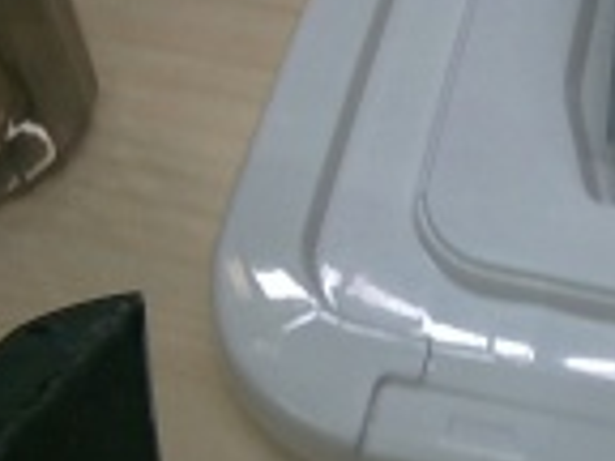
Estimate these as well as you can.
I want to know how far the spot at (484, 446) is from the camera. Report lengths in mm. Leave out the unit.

153

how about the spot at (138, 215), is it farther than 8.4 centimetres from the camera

Yes

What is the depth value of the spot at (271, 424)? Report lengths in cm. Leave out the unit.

16.7

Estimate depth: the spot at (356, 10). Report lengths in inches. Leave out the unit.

8.5

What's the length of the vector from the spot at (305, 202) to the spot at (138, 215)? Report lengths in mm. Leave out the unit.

38

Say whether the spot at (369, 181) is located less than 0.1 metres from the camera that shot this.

No

